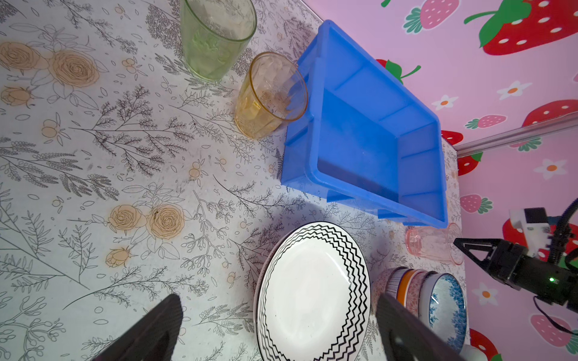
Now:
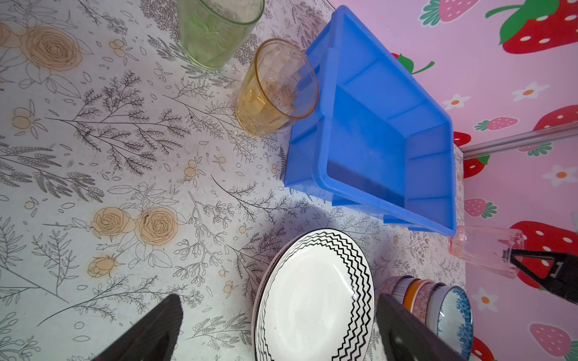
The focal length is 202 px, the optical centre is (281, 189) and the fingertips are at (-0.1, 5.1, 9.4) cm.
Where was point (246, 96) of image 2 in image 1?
[243, 103]
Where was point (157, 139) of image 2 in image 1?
[165, 144]
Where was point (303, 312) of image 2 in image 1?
[302, 301]
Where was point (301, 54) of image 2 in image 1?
[291, 65]
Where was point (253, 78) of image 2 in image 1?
[249, 87]
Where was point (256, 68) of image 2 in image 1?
[250, 78]
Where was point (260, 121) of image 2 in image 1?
[256, 124]
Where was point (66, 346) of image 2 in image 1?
[87, 328]
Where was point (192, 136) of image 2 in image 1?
[195, 140]
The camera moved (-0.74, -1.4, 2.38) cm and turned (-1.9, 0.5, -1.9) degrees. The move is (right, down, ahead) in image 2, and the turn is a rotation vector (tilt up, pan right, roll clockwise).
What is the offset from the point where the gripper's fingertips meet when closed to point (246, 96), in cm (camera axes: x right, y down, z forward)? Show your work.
In image 1: (243, 103)
Lens distortion: small
Corrected for the turn = (243, 103) rotated by (1.9, -0.5, 1.9) degrees = (244, 94)
Shift in x = 244 - 246 = -2 px, too small to triangulate
Depth: about 23.0 cm
Right of the camera: about -4.0 cm
Down from the camera: about -9.8 cm
From the fingertips = (right, down, depth) - fingertips = (-4.0, -9.8, 23.0) - (-0.1, 5.1, 9.4) = (-3.9, -14.9, 13.6) cm
Between the fingers? no
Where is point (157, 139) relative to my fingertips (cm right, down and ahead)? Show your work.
In image 1: (165, 144)
Lens distortion: small
Corrected for the turn = (165, 144) rotated by (1.9, -0.5, 1.9) degrees = (163, 133)
Shift in x = 163 - 157 = 6 px, too small to triangulate
Depth: about 22.9 cm
Right of the camera: about -13.9 cm
Down from the camera: about -5.3 cm
From the fingertips = (right, down, depth) - fingertips = (-13.9, -5.3, 22.9) - (-0.1, 5.1, 9.4) = (-13.8, -10.4, 13.5) cm
Between the fingers? no
